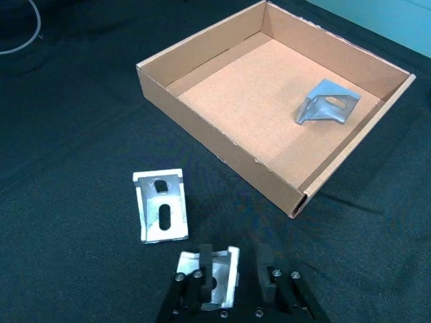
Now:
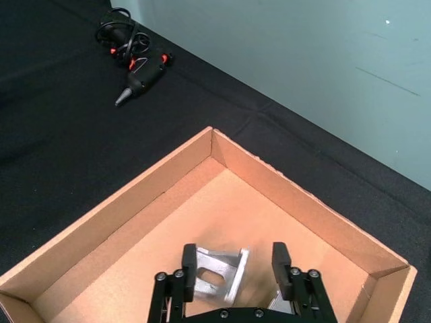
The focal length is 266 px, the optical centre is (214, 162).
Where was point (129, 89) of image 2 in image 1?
out of view
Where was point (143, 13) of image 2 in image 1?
out of view
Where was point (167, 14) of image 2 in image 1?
out of view
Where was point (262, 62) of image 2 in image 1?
out of view
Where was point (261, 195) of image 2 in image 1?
[301, 54]
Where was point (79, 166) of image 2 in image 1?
[162, 33]
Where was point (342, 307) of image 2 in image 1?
[360, 113]
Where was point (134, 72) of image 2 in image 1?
out of view
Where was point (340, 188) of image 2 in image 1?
hidden
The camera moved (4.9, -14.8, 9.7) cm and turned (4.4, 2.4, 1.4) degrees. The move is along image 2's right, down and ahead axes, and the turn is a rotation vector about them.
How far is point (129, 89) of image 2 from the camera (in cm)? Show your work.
Match in image 1: out of view, so can't triangulate
Depth: about 32.6 cm
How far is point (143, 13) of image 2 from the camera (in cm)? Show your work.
Match in image 1: out of view, so can't triangulate
Depth: about 88.4 cm
